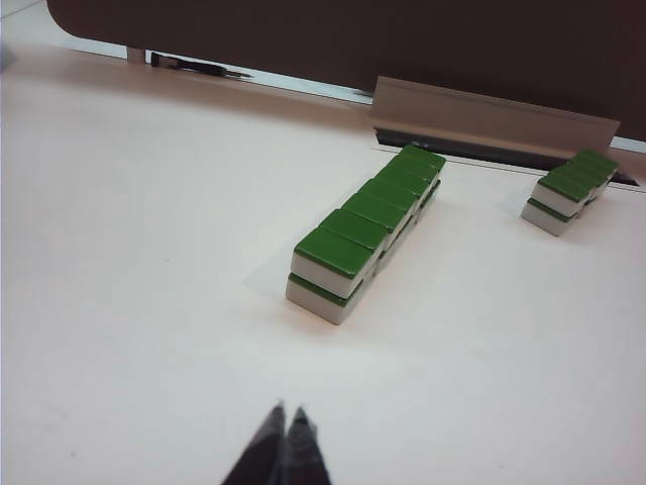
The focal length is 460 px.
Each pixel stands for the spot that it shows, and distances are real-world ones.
Q: how far away is the point at (x=302, y=107) from the point at (x=2, y=194)
A: 37.1 cm
Q: Work out how far the point at (x=166, y=414) is from the point at (x=568, y=330).
A: 29.0 cm
Q: What's the distance from my viewpoint to the point at (x=2, y=194)?
A: 34.3 cm
Q: Estimate how far the point at (x=544, y=302) lies from the point at (x=487, y=81) in the physical scene.
A: 38.6 cm
